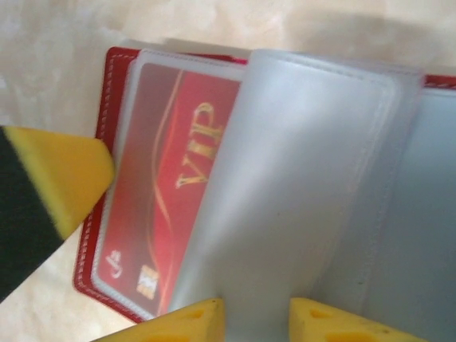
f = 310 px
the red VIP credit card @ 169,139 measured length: 90 mm
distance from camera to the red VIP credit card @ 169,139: 108 mm
